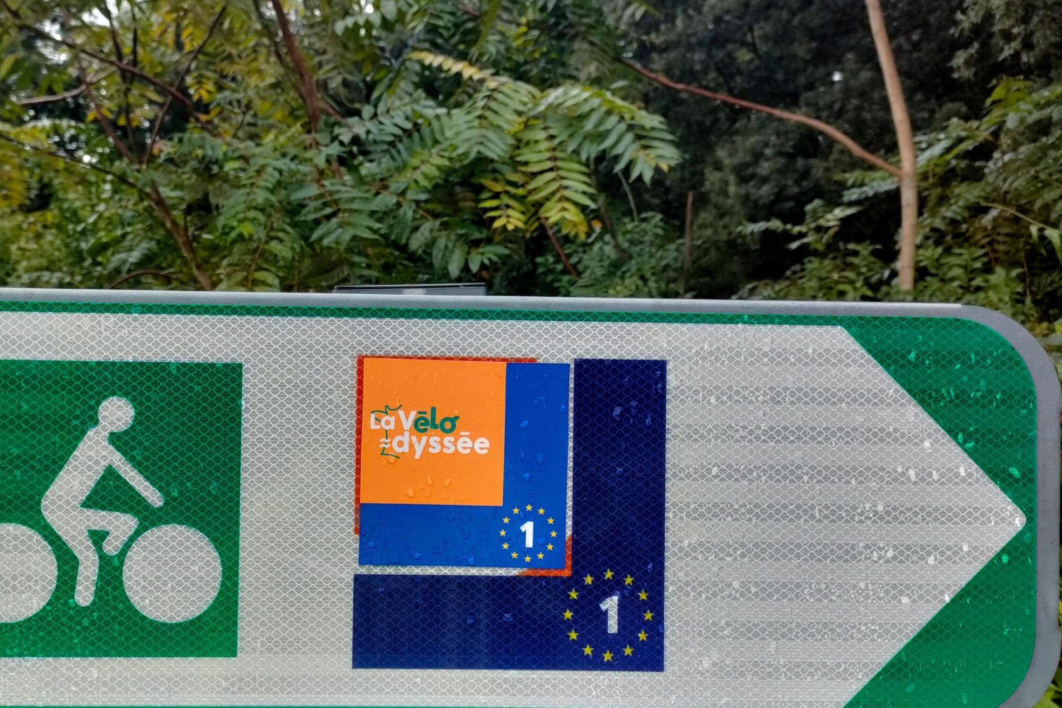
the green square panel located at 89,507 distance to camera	57 cm
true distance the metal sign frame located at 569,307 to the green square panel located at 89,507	27 cm
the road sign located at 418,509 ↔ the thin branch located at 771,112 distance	123 cm
